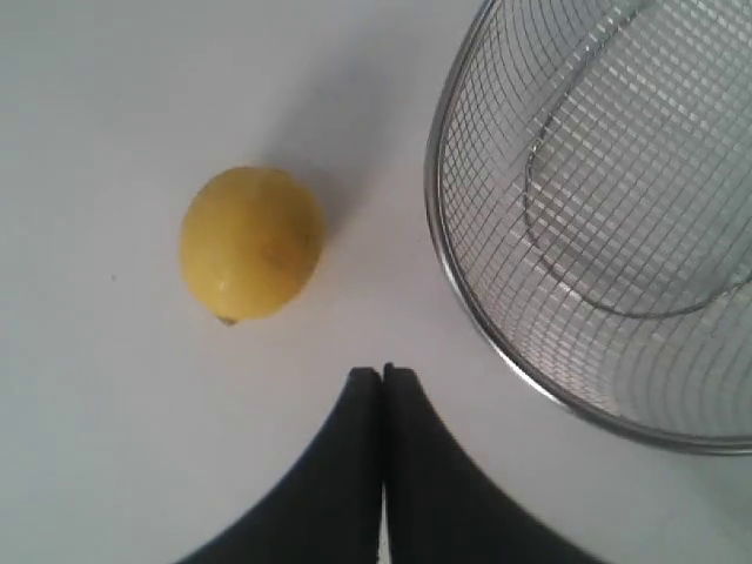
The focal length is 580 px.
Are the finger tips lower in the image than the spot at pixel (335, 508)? no
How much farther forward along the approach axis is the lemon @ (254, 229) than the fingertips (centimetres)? 11.6
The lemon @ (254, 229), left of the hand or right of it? left
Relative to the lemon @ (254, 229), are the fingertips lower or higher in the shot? lower
